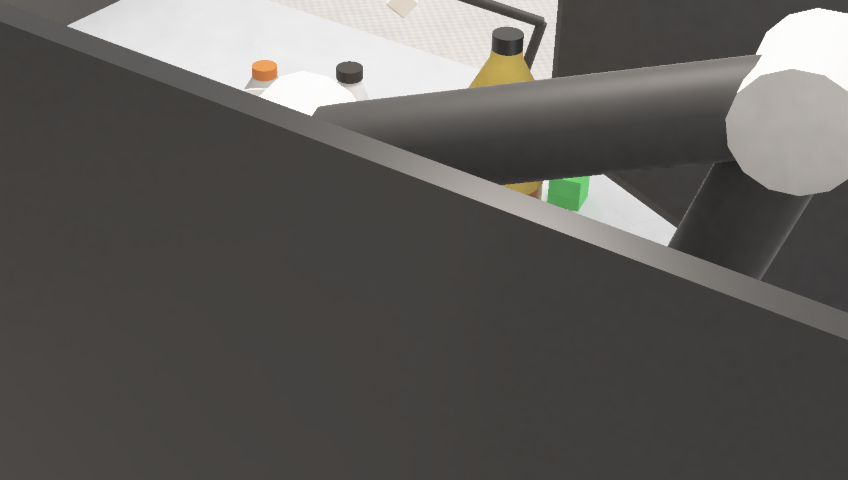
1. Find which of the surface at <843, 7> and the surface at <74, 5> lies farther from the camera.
The surface at <74, 5>
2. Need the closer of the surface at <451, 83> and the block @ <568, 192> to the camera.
The block @ <568, 192>
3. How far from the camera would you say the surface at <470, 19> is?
3.6 meters
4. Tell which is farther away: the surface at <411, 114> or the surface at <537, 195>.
The surface at <537, 195>
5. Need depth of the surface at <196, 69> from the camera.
2.0 meters
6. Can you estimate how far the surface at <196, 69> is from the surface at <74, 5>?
0.2 meters
